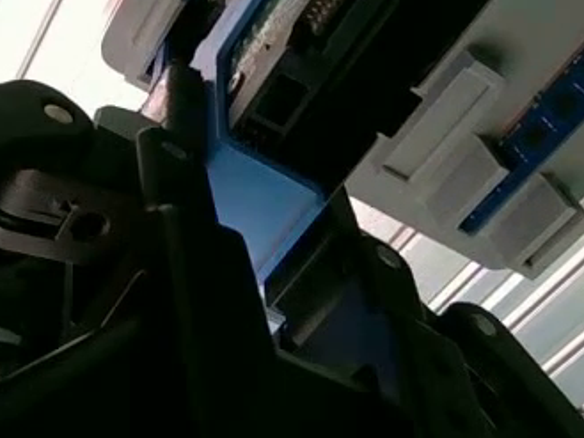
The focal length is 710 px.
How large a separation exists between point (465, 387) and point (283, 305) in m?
0.046

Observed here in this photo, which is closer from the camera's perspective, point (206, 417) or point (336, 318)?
point (206, 417)

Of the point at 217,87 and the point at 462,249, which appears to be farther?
the point at 462,249

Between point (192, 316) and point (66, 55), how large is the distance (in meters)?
0.208

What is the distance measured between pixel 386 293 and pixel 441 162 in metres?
0.180

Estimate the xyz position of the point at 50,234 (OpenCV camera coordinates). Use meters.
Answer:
(-0.038, 0.003, 0.108)

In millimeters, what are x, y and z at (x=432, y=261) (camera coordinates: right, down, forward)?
(63, 19, 336)

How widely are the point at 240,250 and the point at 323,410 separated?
0.023 m

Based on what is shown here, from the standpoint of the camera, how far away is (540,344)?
1.227 feet

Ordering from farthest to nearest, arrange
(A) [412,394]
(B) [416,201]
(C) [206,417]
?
(B) [416,201] > (A) [412,394] > (C) [206,417]

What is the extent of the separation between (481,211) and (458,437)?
0.672 feet

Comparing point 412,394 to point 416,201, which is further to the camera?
point 416,201

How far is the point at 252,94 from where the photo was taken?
0.117 meters

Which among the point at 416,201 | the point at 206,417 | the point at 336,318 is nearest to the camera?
the point at 206,417

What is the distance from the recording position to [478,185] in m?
0.280

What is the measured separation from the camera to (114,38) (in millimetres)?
250

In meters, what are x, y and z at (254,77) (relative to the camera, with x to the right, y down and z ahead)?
(-0.006, -0.024, 0.120)

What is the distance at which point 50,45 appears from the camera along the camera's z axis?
0.256 metres

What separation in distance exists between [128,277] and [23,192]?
0.022 meters

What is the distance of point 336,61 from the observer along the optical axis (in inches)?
4.47

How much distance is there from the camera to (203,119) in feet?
0.422

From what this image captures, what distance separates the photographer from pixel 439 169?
29.2cm

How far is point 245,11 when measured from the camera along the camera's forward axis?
0.457ft
